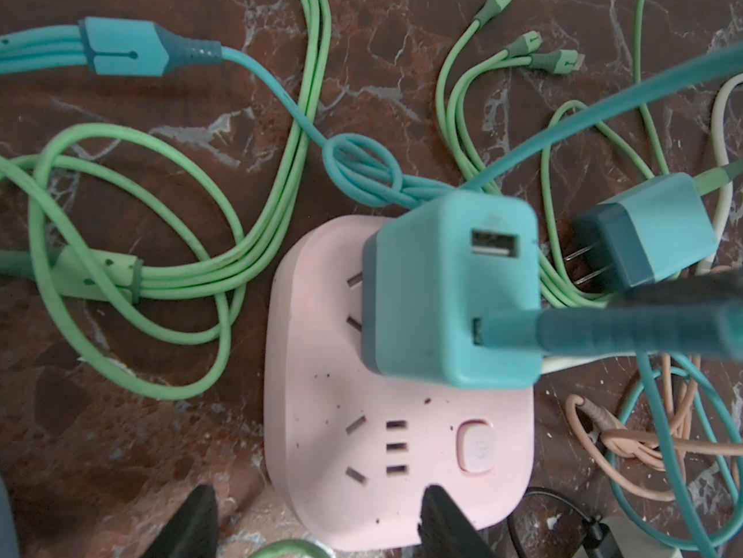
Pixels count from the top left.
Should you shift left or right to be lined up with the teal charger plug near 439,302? Right
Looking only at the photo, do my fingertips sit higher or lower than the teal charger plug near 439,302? Lower
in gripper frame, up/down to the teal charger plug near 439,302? 49 millimeters up
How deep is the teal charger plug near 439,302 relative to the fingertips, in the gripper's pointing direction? Roughly 9 millimeters
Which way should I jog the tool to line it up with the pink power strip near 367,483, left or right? Right
